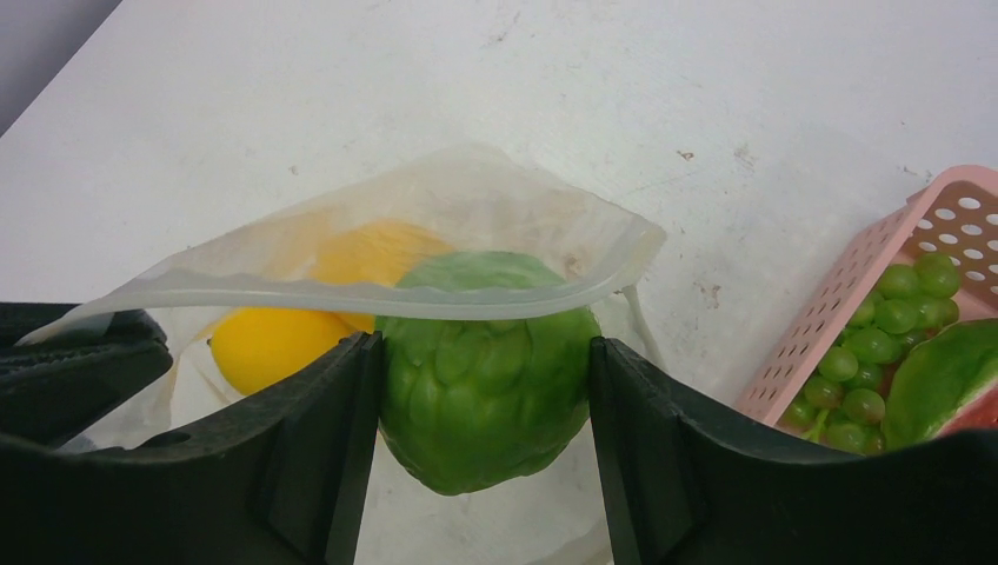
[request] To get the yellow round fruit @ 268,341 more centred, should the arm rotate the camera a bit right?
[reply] no
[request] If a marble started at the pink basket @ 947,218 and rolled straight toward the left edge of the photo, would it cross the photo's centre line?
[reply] yes
